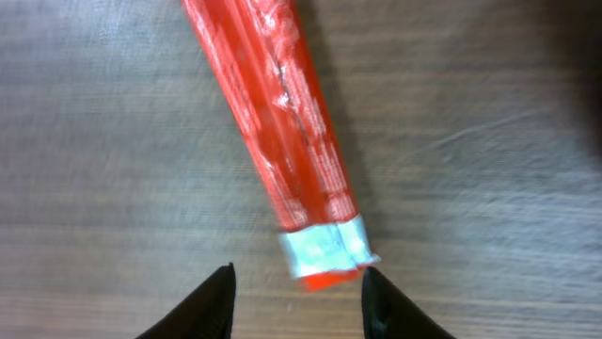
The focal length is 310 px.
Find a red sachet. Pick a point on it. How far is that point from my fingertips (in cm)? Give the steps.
Where the fingertips would meet: at (297, 281), depth: about 9.5 cm
Red sachet: at (247, 29), depth: about 8.4 cm
Ahead = object depth - fingertip depth = 8.4 - 9.5 = -1.1 cm
Right of the fingertips: about -1.4 cm
Down from the fingertips: about -7.3 cm
Distance = sqrt(ahead^2 + right^2 + down^2) = sqrt((-1.1)^2 + (-1.4)^2 + (-7.3)^2) = 7.5 cm
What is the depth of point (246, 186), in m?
0.118
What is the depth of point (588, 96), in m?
0.089
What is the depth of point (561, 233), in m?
0.111
